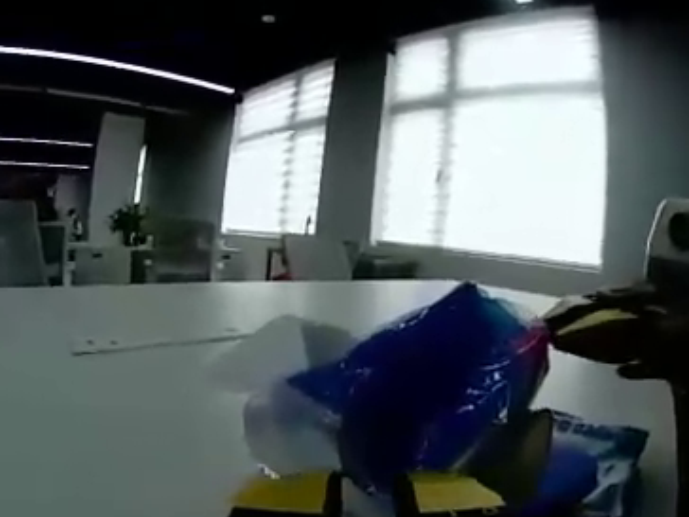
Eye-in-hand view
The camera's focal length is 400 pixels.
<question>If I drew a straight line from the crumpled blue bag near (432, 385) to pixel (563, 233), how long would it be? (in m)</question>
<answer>2.48 m</answer>
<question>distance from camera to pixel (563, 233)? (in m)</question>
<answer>2.24 m</answer>
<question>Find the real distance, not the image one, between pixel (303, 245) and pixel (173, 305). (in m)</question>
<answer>1.40 m</answer>
